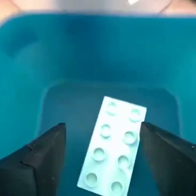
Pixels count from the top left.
lateral correction for the pale brick @ [113, 146] - Right 0.8 centimetres.
vertical aim offset for the pale brick @ [113, 146], gripper frame - Down 1.5 centimetres.
